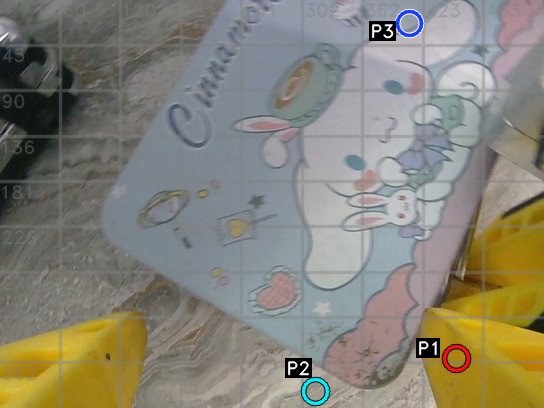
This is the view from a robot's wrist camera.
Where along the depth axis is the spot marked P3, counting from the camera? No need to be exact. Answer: 14 centimeters
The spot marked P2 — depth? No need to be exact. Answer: 18 centimeters
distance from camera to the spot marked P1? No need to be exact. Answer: 7 centimeters
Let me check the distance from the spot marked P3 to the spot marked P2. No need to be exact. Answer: 19 centimeters
